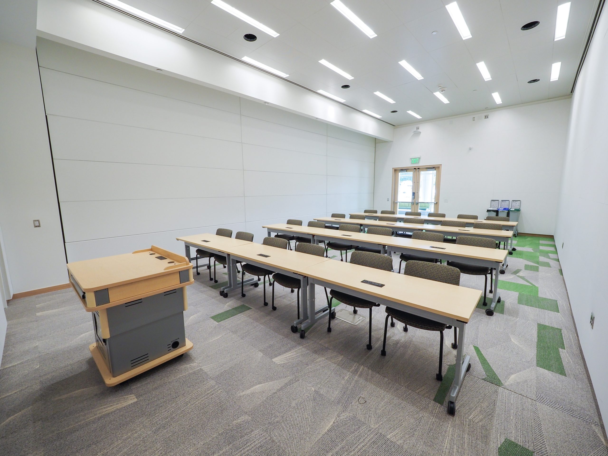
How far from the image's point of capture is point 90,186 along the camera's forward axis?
416 centimetres

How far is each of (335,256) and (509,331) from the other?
3514 millimetres

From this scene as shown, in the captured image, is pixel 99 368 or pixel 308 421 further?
pixel 99 368

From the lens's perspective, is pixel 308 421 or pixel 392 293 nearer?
pixel 308 421

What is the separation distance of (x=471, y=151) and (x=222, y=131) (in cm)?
826

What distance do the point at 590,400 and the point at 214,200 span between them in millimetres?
6045

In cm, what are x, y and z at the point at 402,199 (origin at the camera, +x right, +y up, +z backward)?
(413, 118, -1055)

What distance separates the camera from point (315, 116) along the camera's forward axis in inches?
276

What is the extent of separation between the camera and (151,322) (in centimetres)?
212

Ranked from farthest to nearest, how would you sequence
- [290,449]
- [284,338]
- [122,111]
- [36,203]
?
[122,111] → [36,203] → [284,338] → [290,449]

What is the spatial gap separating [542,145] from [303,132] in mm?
7197

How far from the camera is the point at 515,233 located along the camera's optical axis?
781 centimetres

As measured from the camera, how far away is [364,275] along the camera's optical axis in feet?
8.12

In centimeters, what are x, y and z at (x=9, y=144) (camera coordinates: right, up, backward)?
(-402, 114, -344)

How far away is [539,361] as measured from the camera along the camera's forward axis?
2.29 metres

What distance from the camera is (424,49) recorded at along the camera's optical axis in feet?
15.6

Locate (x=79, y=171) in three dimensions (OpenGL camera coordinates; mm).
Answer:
(-3605, 905, -4039)

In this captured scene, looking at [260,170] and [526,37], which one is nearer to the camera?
[526,37]

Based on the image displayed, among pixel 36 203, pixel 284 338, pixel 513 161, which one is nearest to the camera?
pixel 284 338

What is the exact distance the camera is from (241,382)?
208 centimetres

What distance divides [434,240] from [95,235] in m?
5.69

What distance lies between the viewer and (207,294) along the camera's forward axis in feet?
12.7

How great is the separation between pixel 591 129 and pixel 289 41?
4677mm
